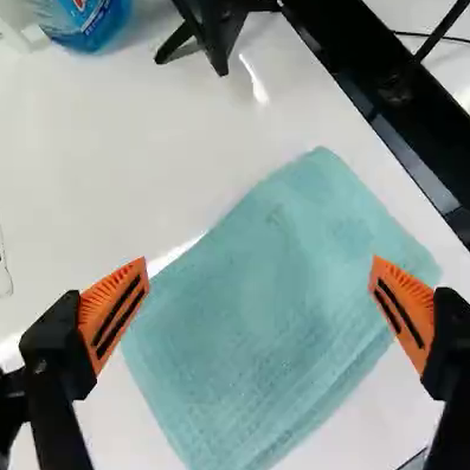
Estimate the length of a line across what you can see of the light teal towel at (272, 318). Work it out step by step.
Physical size ≈ 24.9 cm
Opposite edges: (158, 422), (387, 214)
Size in pixels = sqrt((387 - 158)^2 + (422 - 214)^2) = 309 px
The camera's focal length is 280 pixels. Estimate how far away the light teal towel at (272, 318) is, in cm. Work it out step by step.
Distance from the camera = focal length * physical size / size in pixels = 280 * 24.9 / 309 = 22.6 cm
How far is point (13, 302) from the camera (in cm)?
24.3
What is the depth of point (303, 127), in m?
0.29
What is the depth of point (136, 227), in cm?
26.1
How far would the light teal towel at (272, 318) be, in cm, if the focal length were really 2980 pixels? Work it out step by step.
Distance from the camera = focal length * physical size / size in pixels = 2980 * 24.9 / 309 = 240.1 cm
